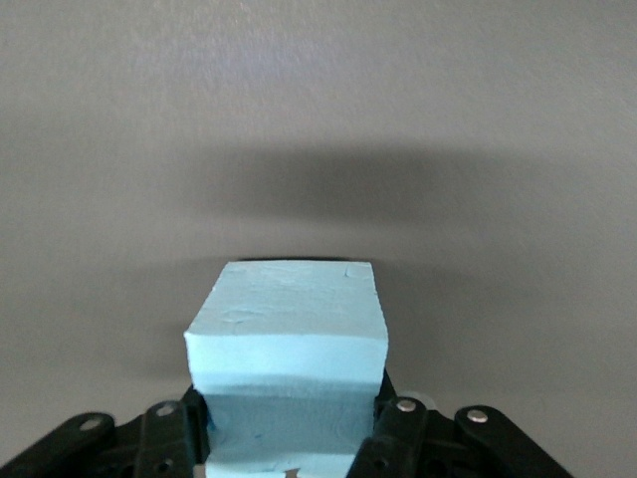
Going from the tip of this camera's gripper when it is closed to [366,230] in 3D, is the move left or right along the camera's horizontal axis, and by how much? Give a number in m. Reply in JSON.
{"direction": "right", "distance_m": 0.030}

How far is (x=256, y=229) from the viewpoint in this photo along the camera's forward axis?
167 mm

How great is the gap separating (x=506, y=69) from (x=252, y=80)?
9.8cm

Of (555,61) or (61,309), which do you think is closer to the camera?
(555,61)

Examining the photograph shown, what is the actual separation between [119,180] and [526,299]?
0.188 m

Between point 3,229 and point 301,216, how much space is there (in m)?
0.128

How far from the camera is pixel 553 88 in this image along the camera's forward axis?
150 millimetres

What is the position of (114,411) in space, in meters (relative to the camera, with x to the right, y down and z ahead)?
(-0.106, 0.087, 0.197)

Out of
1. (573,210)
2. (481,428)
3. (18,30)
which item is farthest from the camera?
(573,210)

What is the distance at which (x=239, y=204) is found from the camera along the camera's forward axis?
0.535ft

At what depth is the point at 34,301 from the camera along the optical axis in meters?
0.176

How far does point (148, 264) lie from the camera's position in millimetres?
171

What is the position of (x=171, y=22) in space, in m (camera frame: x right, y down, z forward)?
(-0.055, -0.081, 0.141)

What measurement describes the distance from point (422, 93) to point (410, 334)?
108mm

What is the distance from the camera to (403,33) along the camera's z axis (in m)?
0.143

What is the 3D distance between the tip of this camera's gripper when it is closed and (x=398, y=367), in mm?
56

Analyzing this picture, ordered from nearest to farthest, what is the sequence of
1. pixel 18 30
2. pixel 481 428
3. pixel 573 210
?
1. pixel 481 428
2. pixel 18 30
3. pixel 573 210

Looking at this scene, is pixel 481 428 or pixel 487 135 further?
pixel 487 135

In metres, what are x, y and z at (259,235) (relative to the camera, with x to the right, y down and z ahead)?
(-0.027, -0.003, 0.168)

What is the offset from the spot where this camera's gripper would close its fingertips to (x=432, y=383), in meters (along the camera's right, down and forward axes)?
(0.067, 0.009, 0.031)

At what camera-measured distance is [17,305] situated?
0.177m

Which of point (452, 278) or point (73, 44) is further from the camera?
point (452, 278)

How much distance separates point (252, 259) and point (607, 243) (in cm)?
16.0

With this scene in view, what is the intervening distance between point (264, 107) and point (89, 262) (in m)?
0.104

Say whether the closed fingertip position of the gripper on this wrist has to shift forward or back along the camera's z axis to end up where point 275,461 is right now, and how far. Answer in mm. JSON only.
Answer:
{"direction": "back", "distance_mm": 35}

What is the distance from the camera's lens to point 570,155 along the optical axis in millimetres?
159

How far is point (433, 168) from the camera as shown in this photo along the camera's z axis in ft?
0.524
